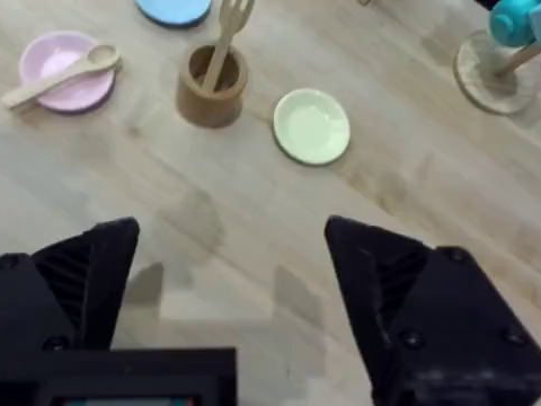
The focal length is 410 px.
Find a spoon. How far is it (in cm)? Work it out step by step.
Position in the image: (97, 61)
Opposite edges: (6, 106), (118, 50)
Apparent size = sqrt((118 - 6)^2 + (106 - 50)^2) = 125 px
Actual size ≈ 10.8 cm
Distance from the camera = focal length * actual size / apparent size = 410 * 10.8 / 125 = 35.4 cm
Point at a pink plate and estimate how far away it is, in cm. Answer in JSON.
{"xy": [58, 49], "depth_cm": 37.7}
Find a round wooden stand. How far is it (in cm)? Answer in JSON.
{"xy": [498, 82], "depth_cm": 47.1}
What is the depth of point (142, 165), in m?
0.371
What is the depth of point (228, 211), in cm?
37.7
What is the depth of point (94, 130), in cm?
37.1
